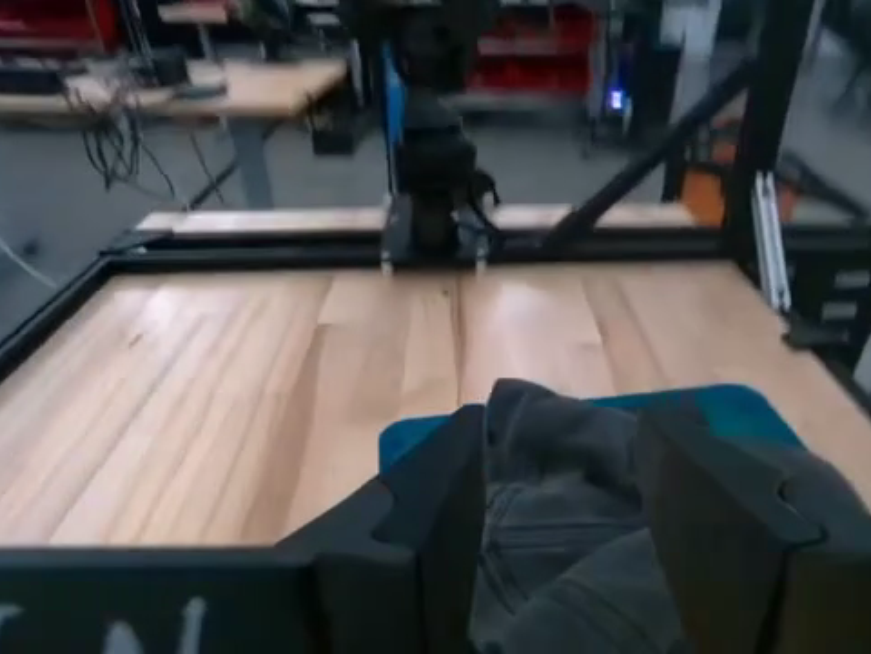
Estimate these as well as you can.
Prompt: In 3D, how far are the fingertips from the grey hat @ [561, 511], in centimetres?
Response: 20.9 cm

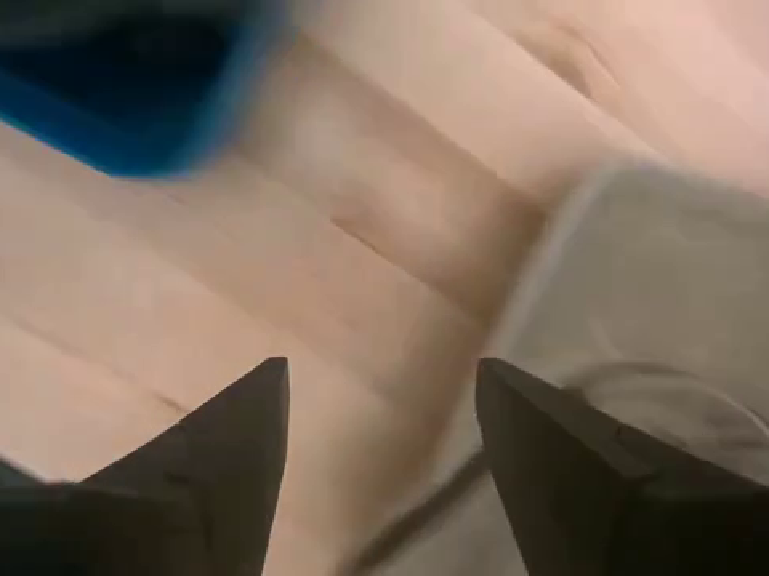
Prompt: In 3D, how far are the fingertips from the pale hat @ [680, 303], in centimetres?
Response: 15.8 cm

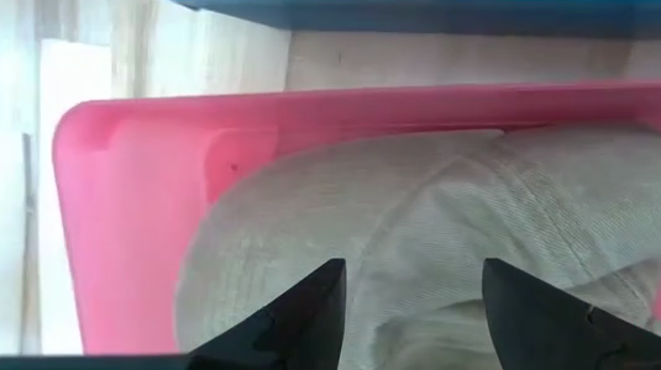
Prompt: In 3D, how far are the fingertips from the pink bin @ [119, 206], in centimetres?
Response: 12.3 cm

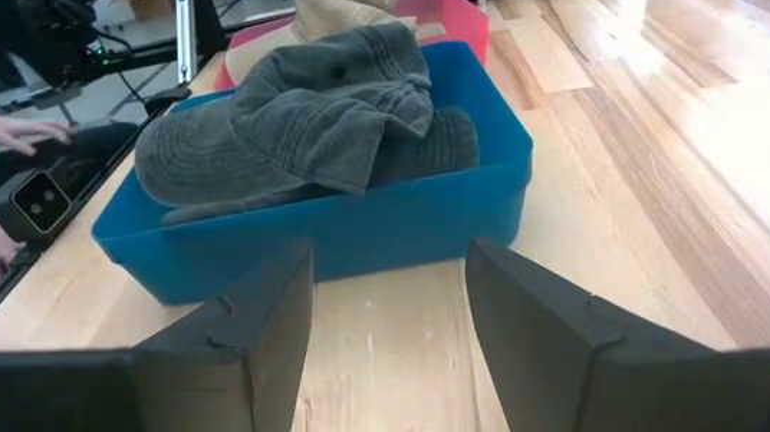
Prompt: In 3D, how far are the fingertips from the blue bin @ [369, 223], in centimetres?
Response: 13.9 cm

